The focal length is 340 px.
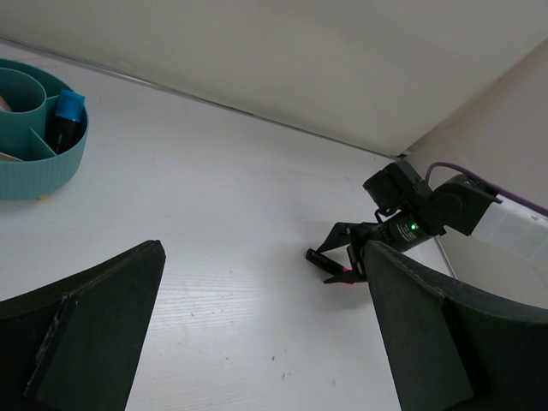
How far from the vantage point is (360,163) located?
34.70 inches

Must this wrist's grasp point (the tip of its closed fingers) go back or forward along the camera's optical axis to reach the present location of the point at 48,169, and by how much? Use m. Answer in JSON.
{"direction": "forward", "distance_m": 0.212}

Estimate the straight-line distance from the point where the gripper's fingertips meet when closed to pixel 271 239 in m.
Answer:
0.436

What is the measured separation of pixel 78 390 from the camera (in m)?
0.087

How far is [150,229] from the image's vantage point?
47.2 centimetres

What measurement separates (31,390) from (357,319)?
57.9 centimetres

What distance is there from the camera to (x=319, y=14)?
22.92 inches

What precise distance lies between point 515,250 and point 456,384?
41.5 cm

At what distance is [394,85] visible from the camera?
29.98 inches

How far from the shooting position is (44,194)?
41.9 centimetres

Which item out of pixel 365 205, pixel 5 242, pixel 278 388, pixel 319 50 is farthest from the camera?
pixel 365 205

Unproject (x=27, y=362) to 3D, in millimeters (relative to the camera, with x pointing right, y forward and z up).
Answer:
(-52, 69, -32)

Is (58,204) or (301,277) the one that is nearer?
(58,204)

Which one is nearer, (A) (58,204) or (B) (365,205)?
(A) (58,204)

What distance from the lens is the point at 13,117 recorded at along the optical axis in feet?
1.089

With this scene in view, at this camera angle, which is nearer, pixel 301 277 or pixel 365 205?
pixel 301 277

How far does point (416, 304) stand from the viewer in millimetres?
95

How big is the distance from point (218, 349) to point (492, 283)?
723 millimetres

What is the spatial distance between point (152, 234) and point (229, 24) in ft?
1.238

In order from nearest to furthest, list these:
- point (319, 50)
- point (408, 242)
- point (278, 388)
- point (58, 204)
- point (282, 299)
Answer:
point (58, 204)
point (278, 388)
point (408, 242)
point (282, 299)
point (319, 50)

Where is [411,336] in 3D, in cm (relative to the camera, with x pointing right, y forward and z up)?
(4.0, 9.9, -3.8)

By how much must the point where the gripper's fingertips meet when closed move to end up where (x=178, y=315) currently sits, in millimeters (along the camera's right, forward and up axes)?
(-121, 283, -120)

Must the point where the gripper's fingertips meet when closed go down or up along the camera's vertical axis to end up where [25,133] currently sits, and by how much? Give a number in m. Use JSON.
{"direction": "up", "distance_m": 0.099}

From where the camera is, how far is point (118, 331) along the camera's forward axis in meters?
0.108

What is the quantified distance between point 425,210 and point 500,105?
610 millimetres

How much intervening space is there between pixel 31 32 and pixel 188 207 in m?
0.377

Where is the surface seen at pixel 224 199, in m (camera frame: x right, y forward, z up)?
(-0.088, 0.573, 0.018)
